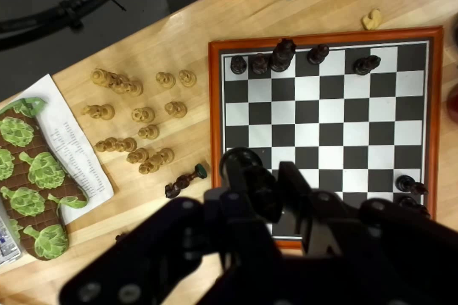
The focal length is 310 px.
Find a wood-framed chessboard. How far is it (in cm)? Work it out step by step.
Position in the image: (320, 117)
Opposite edges: (210, 115), (439, 123)
Size in the image = √((439 − 210)² + (123 − 115)²) = 229 px
Physical size ≈ 37.4 cm
Distance = focal length × physical size / size in the image = 310 × 37.4 / 229 = 50.6 cm
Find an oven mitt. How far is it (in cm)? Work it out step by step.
Position in the image: (37, 187)
Opposite edges: (2, 109), (64, 250)
Size in the image = √((64 − 2)² + (250 − 109)²) = 154 px
Physical size ≈ 30.7 cm
Distance = focal length × physical size / size in the image = 310 × 30.7 / 154 = 61.8 cm
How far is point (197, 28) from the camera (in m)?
0.564
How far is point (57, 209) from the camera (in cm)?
63.2
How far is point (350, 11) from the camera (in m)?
0.522
